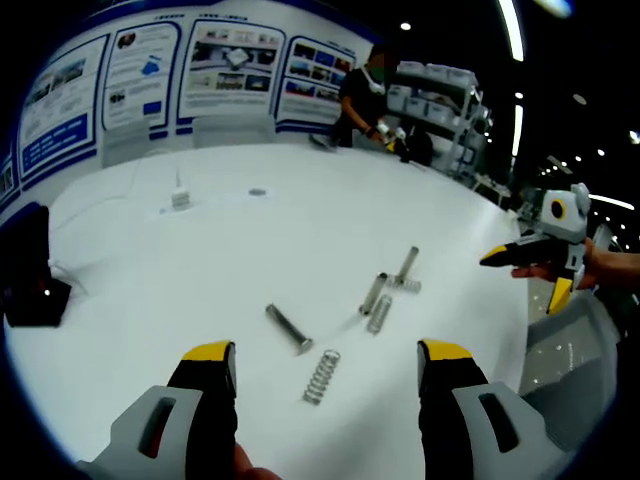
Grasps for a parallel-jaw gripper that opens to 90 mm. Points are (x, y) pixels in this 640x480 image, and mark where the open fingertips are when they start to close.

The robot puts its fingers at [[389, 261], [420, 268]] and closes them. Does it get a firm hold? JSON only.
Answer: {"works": true}

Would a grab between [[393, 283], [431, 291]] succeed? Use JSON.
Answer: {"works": false, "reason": "misses"}

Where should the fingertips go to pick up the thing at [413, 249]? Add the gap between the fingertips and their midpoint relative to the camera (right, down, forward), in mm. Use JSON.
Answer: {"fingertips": [[402, 255], [410, 278]], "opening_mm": 50, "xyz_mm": [114, 29, 277]}

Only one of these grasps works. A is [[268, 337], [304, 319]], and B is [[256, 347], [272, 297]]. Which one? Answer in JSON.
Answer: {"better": "A", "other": "slips"}

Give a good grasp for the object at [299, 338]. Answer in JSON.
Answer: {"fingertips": [[274, 337], [297, 320]]}

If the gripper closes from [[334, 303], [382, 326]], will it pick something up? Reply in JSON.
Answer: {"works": false, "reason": "misses"}

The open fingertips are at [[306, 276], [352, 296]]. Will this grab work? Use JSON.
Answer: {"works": false, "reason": "misses"}

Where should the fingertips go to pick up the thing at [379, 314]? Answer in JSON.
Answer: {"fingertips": [[355, 280], [395, 306]]}

